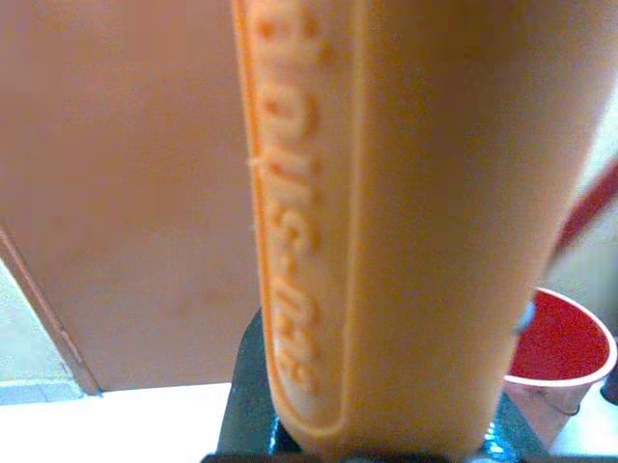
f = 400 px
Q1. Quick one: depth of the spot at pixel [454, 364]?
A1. 5.9 centimetres

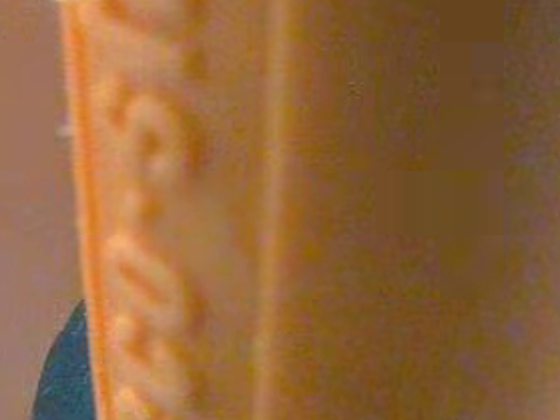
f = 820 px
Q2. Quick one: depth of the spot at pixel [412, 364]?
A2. 5.9 centimetres

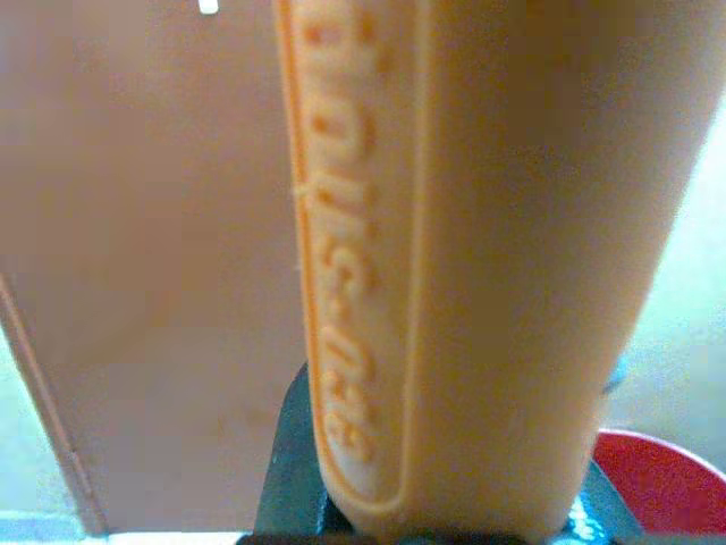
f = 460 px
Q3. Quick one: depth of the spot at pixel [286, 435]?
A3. 7.5 centimetres

